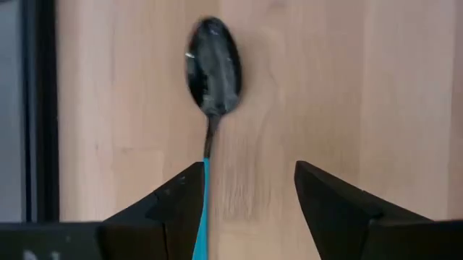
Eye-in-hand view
**Where is the spoon seen at <213, 68> vertically relative to where my hand is pointing, in the wrist camera image, in cm?**
Up: 4.3 cm.

**Operator question: is the spoon seen at <213, 68> to the gripper's left in this view?**
Yes.

**If I'm looking through this camera, how far away is the spoon seen at <213, 68>, in cm?**
About 14.7 cm.

